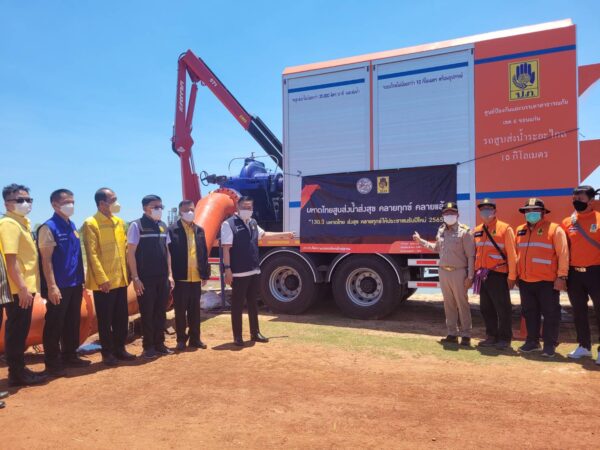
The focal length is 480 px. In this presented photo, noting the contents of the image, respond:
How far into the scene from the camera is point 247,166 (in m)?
10.1

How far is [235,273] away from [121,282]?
4.56 feet

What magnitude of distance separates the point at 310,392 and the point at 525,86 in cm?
524

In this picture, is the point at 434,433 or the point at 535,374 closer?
the point at 434,433

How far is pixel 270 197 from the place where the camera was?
9891 millimetres

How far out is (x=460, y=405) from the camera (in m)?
3.83

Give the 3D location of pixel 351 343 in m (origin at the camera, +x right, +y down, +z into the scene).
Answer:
(0.67, 1.53, 6.22)

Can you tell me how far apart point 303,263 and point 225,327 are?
1747mm

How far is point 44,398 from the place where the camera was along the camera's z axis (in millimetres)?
4172

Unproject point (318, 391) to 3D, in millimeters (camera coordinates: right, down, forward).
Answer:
(163, 1465, 4230)

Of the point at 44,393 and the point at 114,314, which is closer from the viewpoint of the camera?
the point at 44,393

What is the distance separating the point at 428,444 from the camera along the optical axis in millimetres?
3119

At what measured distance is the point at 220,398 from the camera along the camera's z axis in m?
4.06

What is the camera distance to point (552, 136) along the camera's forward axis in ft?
21.6

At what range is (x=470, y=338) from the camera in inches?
247

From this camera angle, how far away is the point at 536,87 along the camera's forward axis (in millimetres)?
6672

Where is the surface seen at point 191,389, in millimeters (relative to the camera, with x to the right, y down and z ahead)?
(-975, 1478, 4320)

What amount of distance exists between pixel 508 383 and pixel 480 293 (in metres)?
1.82

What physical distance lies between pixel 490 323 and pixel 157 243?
4.24 m

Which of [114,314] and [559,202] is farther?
[559,202]

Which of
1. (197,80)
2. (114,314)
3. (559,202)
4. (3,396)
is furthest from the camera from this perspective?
(197,80)

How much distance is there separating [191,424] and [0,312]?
219 cm

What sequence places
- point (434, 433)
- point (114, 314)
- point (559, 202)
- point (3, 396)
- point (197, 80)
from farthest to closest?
point (197, 80) > point (559, 202) > point (114, 314) > point (3, 396) > point (434, 433)
